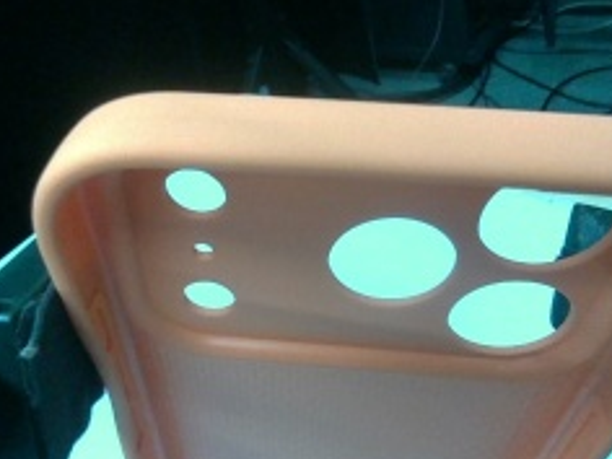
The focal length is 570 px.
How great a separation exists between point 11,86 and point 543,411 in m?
1.13

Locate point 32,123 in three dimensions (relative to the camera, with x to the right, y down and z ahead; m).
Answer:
(-0.528, -0.205, 1.058)

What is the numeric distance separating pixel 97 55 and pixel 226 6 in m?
0.43

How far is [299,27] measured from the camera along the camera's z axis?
1543 mm

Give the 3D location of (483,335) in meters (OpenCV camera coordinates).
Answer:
(0.100, 0.060, 0.326)

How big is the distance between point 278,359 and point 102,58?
48.61 inches

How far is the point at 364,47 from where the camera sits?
1503 millimetres

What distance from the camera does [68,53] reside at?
1101 mm

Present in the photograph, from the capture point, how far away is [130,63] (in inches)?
48.86

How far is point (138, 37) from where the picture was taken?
124.5 centimetres

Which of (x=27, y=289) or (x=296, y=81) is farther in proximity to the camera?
(x=296, y=81)

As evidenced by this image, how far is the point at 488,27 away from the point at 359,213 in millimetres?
1796

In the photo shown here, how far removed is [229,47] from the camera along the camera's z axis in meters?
1.51

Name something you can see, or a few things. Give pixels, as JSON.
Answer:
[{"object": "phone case", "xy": [387, 325]}]

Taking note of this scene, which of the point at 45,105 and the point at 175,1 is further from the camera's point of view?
the point at 175,1

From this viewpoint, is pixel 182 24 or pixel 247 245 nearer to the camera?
pixel 247 245

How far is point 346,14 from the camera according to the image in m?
1.45

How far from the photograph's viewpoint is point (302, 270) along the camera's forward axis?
0.07 m
